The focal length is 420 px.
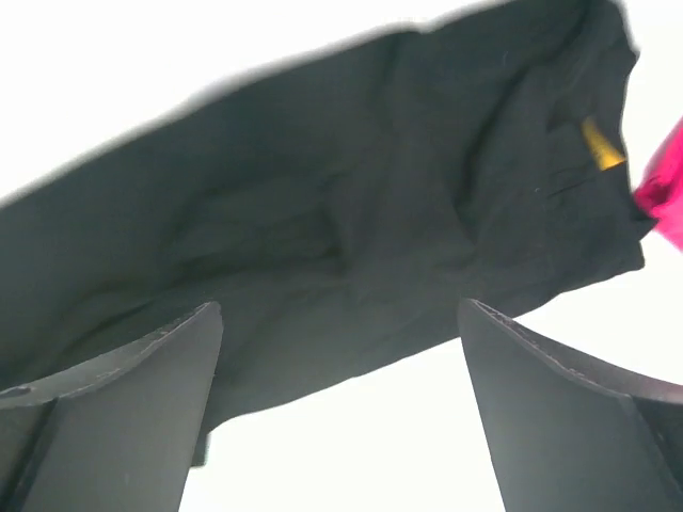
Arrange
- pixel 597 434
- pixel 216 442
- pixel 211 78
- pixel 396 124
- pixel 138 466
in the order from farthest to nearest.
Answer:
pixel 216 442 > pixel 396 124 > pixel 211 78 > pixel 138 466 > pixel 597 434

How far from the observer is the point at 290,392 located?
1.086ft

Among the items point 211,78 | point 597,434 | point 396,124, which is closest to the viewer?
point 597,434

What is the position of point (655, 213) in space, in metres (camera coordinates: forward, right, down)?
(0.364, 0.277, -0.042)

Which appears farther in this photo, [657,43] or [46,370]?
[657,43]

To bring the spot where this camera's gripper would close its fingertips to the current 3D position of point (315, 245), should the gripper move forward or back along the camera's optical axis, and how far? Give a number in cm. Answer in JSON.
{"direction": "forward", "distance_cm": 15.2}

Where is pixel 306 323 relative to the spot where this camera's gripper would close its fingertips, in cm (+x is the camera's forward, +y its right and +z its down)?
(16.6, -2.6, 2.9)

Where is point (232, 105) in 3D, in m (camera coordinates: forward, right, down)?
(0.265, -0.071, -0.100)

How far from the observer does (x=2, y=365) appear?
264mm

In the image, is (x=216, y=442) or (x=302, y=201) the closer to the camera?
(x=302, y=201)

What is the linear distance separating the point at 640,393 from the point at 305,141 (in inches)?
9.71

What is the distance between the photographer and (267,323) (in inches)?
12.00

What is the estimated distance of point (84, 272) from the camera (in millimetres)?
264

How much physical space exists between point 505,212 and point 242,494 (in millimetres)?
318

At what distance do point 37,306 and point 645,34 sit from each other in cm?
49.3

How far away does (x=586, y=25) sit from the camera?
0.987 ft

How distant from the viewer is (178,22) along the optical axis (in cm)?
24.8

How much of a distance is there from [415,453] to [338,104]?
313mm

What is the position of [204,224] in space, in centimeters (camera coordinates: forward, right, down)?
(27.3, -9.1, -2.4)

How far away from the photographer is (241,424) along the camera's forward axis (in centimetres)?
33.1

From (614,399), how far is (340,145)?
24.7 centimetres

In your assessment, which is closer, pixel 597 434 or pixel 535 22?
pixel 597 434

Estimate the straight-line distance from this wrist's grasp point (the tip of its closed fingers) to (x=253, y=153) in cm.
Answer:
16.2

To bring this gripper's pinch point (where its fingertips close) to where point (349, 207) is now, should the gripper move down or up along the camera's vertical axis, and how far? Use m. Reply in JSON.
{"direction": "up", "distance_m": 0.056}

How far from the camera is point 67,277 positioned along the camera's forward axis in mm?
263

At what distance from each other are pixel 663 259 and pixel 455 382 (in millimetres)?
241

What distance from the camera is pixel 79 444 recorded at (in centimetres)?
7.0
